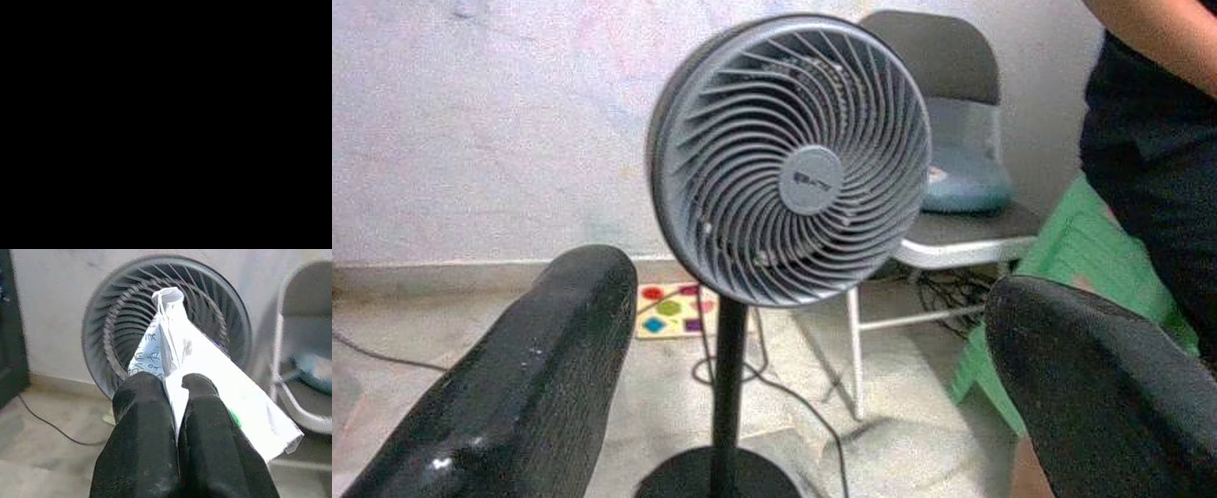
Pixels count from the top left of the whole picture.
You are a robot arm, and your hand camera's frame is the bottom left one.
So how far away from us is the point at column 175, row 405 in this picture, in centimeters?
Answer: The camera is 8 cm from the point at column 175, row 405.
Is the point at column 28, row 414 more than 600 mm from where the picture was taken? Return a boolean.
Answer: true
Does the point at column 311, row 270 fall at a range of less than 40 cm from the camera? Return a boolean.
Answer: false
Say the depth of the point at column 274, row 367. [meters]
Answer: The camera is 0.99 m from the point at column 274, row 367.
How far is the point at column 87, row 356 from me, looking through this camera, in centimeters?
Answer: 50 cm or so.
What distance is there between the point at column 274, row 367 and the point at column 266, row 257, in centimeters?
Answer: I'd say 37 cm.
